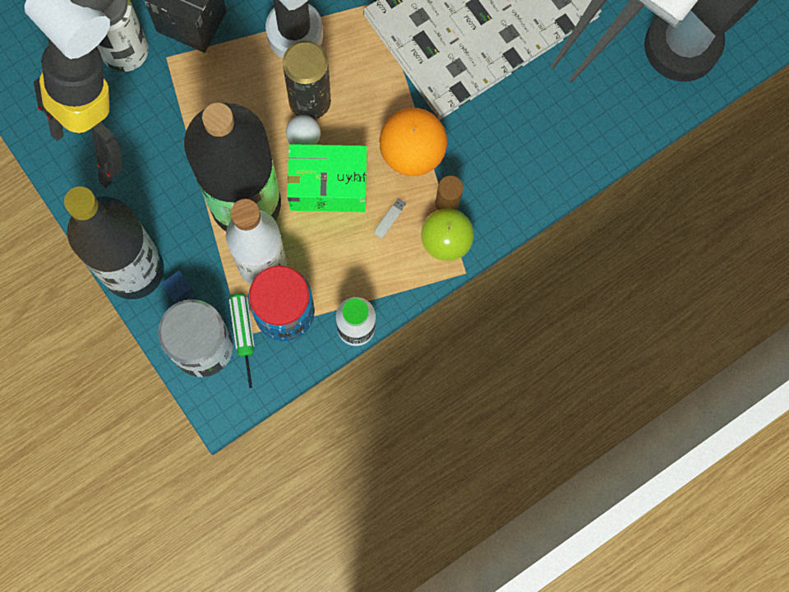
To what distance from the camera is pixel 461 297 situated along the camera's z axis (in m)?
2.211

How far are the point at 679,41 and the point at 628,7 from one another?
1.280 feet

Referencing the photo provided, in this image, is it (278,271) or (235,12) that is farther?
(235,12)

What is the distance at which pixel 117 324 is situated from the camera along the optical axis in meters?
2.187

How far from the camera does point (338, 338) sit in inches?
61.27

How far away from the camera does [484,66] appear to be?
5.292ft

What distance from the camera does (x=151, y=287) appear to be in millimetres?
1544

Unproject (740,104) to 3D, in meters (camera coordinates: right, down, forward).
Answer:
(0.617, -0.341, 2.294)

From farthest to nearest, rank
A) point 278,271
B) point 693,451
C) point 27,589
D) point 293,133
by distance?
point 27,589
point 293,133
point 278,271
point 693,451

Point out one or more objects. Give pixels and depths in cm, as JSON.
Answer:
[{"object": "bottle", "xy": [113, 244], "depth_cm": 135.8}]

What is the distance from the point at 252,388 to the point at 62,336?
0.752 metres

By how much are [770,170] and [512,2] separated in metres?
0.834

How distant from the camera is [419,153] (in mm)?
1533

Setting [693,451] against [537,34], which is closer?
[693,451]

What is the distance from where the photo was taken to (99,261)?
137.4cm

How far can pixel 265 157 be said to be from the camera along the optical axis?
1.368 metres

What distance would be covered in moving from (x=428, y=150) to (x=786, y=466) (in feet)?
3.268

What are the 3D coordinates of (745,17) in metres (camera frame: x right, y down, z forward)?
(0.451, -0.358, 1.653)
